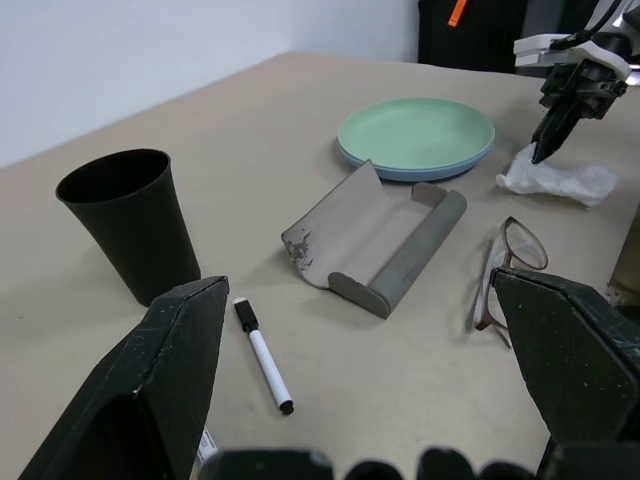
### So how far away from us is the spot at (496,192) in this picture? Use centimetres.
The spot at (496,192) sits about 40.8 centimetres away.

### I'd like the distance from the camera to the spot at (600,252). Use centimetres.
I'd say 33.2 centimetres.

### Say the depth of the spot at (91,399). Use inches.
The spot at (91,399) sits about 2.3 inches away.

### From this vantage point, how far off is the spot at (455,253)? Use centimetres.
It's 34.8 centimetres away.

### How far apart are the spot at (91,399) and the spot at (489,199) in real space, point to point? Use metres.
Straight line: 0.405 metres.

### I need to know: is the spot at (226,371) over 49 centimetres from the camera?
No.

